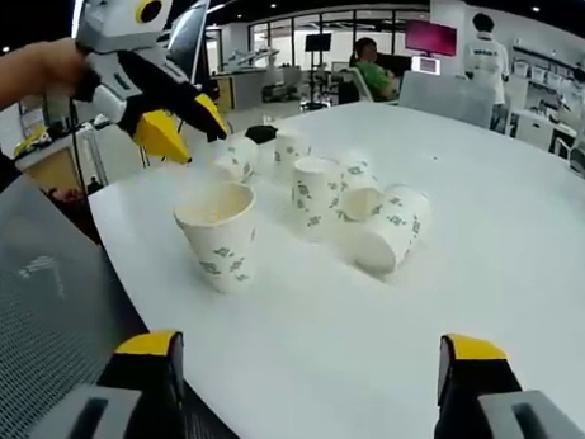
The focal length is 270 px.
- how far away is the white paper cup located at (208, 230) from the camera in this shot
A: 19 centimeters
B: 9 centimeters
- A: 19 centimeters
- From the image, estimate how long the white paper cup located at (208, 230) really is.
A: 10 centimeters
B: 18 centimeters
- A: 10 centimeters
